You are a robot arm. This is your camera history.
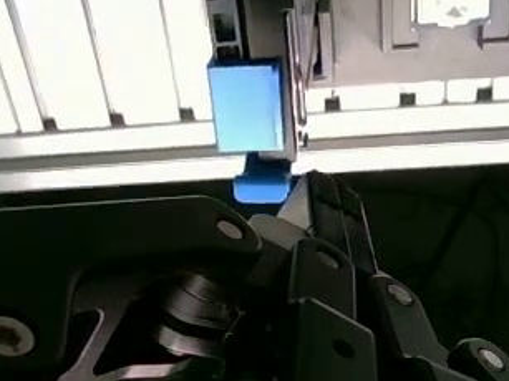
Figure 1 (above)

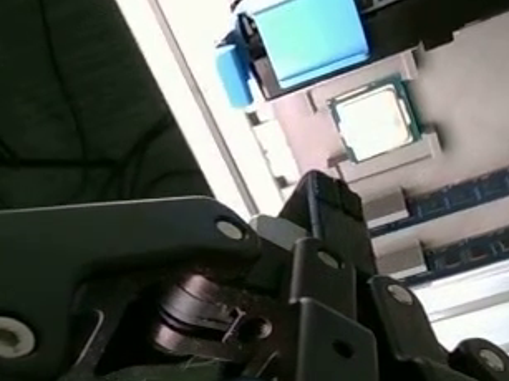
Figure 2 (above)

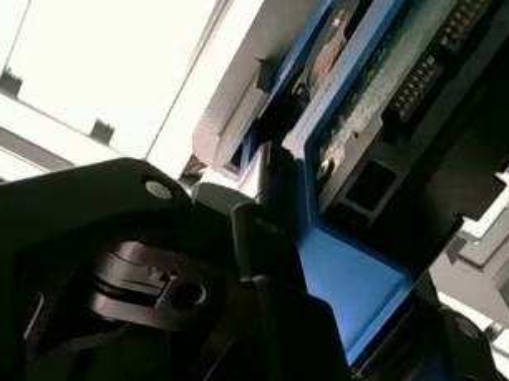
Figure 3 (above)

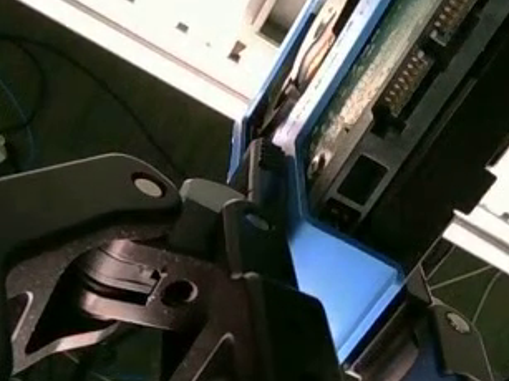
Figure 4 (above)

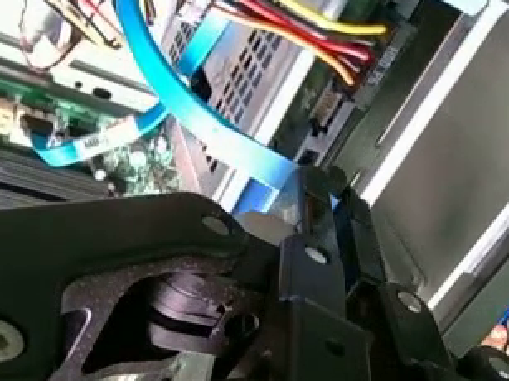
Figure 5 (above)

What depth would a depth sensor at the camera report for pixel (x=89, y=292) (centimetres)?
9.0
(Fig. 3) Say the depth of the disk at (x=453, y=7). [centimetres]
11.3
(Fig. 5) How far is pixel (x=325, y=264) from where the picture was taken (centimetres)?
11.9
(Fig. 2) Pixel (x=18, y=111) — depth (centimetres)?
126.1
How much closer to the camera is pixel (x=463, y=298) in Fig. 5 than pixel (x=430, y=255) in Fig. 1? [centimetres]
112.8
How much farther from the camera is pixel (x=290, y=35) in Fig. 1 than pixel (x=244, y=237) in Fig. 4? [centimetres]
7.7
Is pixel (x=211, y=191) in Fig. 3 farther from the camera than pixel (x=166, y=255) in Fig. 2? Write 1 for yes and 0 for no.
1
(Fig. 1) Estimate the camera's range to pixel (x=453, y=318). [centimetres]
141.1
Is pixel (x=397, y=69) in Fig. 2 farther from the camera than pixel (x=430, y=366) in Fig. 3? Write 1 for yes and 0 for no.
1
